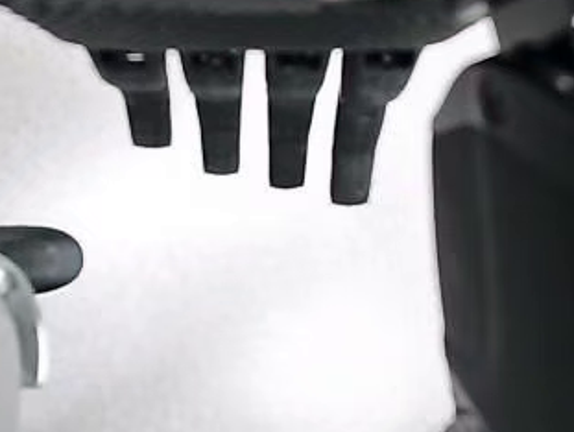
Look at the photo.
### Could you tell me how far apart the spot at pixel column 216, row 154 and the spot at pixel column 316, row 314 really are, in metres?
Approx. 0.505m.

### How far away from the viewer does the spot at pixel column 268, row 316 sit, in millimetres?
Approx. 616mm.

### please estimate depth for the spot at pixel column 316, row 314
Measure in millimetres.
Approx. 645mm.

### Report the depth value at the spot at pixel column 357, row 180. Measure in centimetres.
Approx. 16.2cm.

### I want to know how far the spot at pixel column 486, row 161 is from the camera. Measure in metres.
Approx. 0.067m.

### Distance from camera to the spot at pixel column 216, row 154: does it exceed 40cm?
No.

